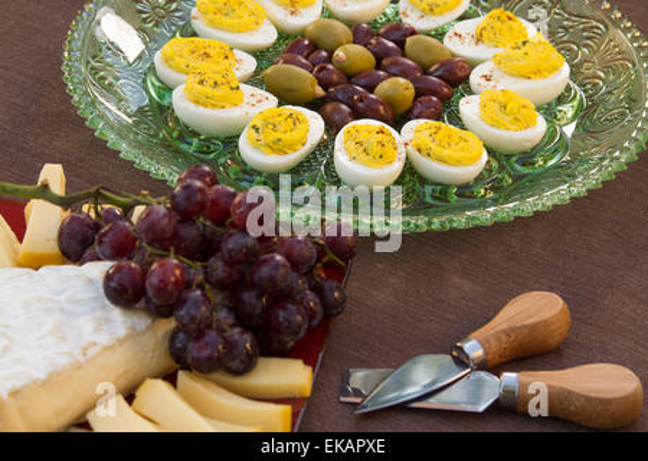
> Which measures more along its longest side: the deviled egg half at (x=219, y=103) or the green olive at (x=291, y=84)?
deviled egg half
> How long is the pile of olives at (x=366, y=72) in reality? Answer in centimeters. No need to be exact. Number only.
11
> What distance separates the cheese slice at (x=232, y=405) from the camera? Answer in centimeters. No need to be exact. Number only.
54
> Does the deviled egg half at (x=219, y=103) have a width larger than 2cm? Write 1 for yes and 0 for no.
1
